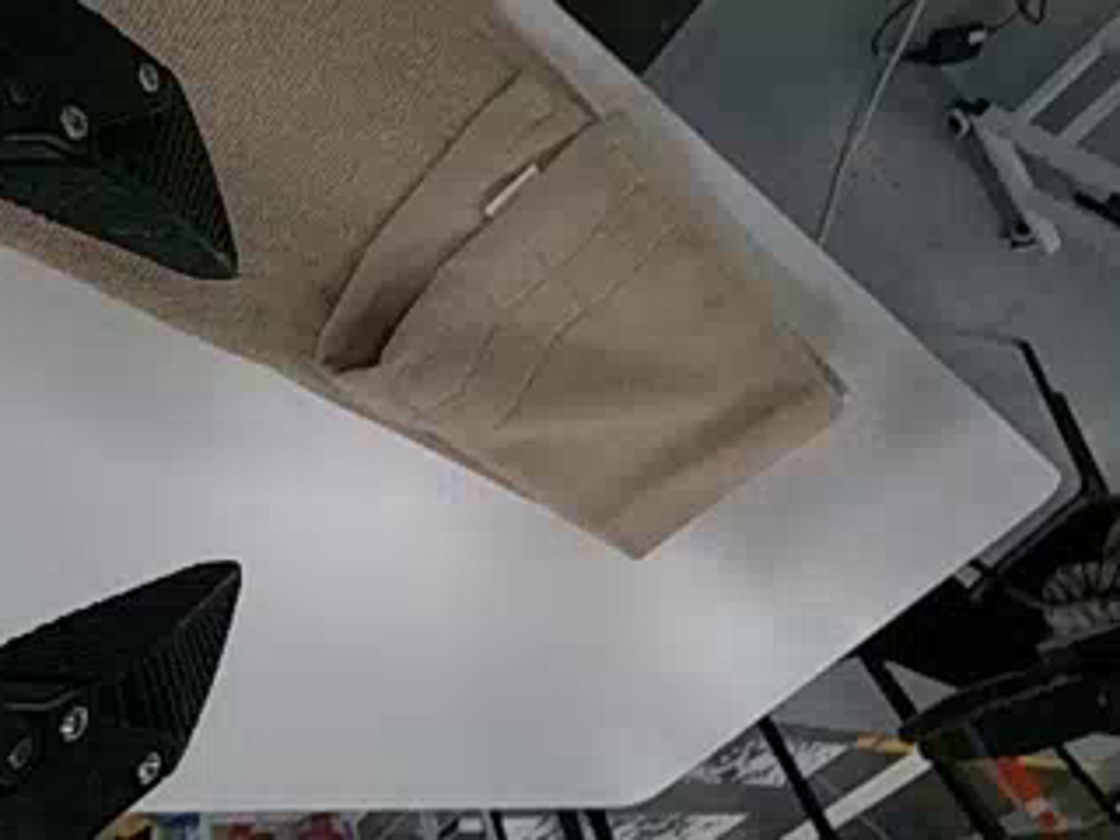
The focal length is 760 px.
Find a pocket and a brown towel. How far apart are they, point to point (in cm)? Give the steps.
Pocket: pixel (593, 358), depth: about 40.1 cm
Brown towel: pixel (551, 334), depth: about 37.9 cm
Offset in the image plane: about 2.5 cm
Depth offset = 40.1 - 37.9 = 2.2 cm
Distance = sqrt(offset in the image plane^2 + depth offset^2) = sqrt(2.5^2 + 2.2^2) = 3.3 cm
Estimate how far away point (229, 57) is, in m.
0.254
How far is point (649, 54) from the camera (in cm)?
79.9
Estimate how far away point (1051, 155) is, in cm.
123.7
